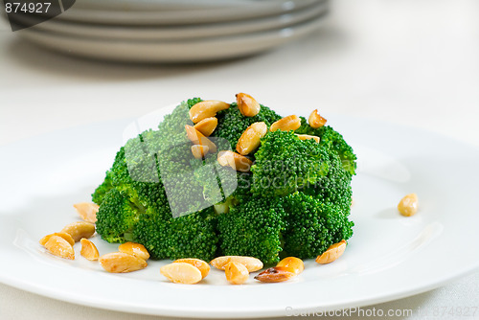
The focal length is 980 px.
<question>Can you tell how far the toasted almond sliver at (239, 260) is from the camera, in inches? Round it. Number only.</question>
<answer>16</answer>
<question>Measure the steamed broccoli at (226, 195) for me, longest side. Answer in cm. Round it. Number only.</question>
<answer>11</answer>
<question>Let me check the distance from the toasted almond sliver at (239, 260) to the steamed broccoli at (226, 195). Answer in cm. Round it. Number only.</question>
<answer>3</answer>
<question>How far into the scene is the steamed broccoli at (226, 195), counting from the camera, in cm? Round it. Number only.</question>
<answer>43</answer>
